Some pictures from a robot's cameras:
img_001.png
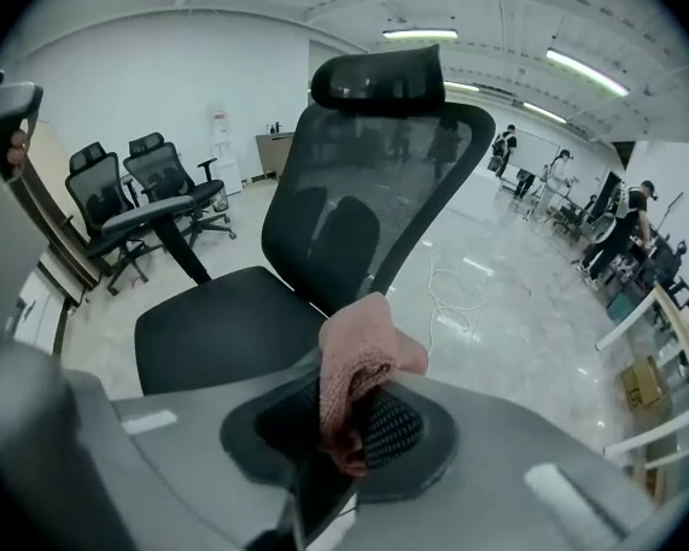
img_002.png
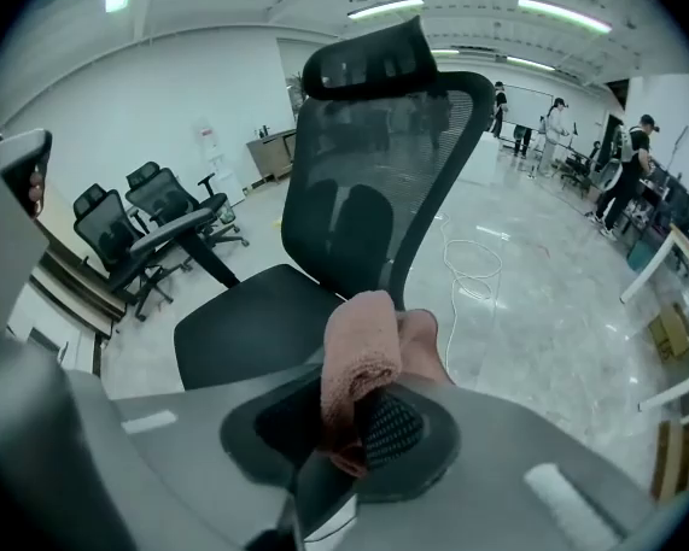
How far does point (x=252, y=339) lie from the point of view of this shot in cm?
Approximately 42.7 cm.

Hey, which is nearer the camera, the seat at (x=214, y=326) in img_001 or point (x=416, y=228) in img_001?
It looks like point (x=416, y=228) in img_001 is nearer.

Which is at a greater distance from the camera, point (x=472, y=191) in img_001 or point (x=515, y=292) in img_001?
Point (x=472, y=191) in img_001 sits farther back.

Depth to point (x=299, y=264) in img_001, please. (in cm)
That's 51.2 cm.

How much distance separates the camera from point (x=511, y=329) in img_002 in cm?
Looks like 75.7 cm.

